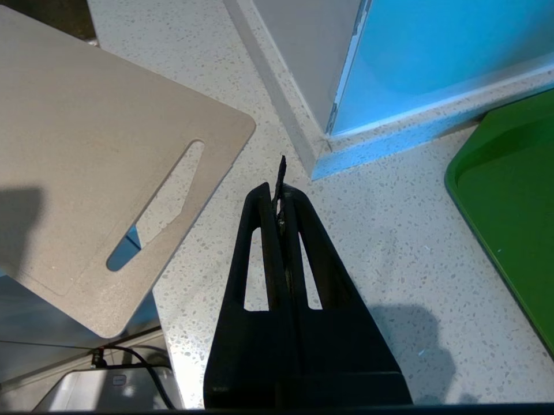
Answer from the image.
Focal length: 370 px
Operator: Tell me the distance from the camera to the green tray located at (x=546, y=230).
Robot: The camera is 35.9 centimeters from the green tray located at (x=546, y=230).
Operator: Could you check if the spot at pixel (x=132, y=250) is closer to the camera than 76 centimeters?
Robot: Yes
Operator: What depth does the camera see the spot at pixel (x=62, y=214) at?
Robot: 34.7 centimeters or so.
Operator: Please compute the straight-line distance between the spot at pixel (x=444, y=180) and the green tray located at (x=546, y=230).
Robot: I get 9.8 centimeters.
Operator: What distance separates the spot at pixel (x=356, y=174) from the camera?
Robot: About 37.9 centimeters from the camera.
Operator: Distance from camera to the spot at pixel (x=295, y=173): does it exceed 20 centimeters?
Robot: Yes
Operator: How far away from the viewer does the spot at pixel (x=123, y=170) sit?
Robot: The spot at pixel (x=123, y=170) sits about 37.0 centimeters away.
